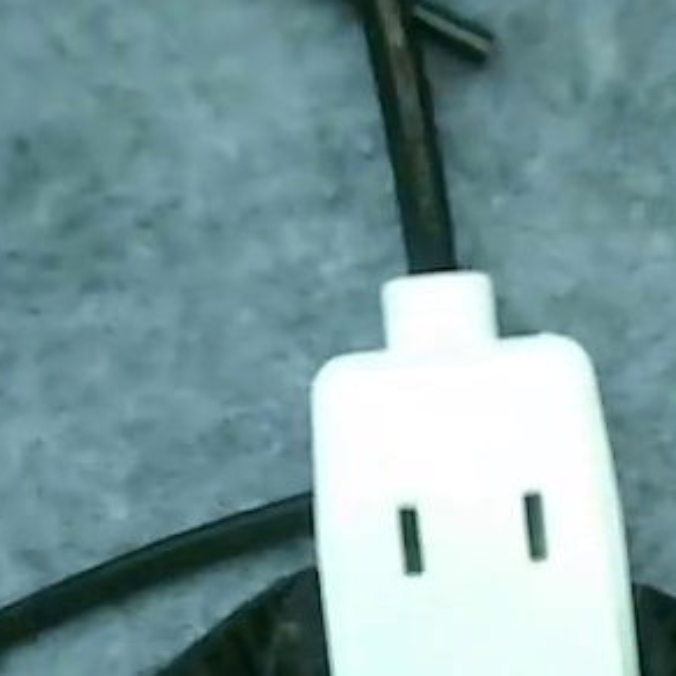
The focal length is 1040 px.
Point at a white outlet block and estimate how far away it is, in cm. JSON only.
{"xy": [465, 470], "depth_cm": 11.1}
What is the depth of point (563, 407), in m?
0.11
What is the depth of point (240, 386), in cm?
14.8
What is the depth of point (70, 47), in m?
0.14
